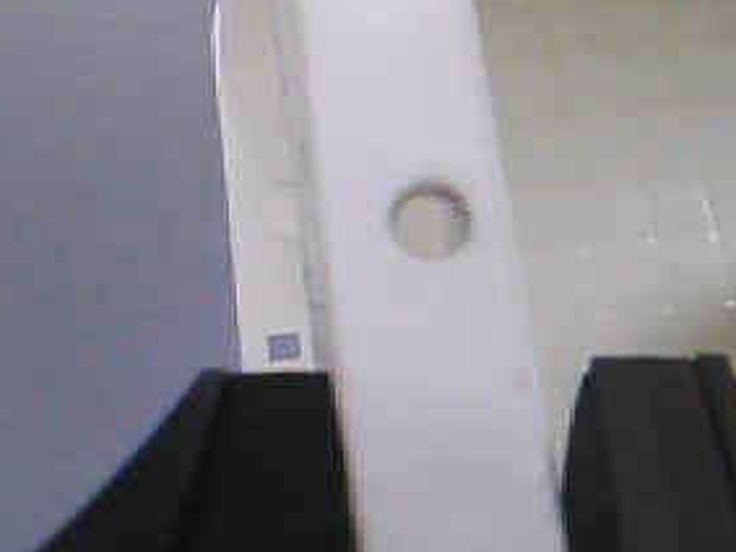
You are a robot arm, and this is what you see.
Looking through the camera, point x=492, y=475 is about 3.7 in away.
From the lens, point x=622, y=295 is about 13.3 in away.
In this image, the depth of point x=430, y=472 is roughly 3.7 in.
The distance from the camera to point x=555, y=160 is 13.9 in.
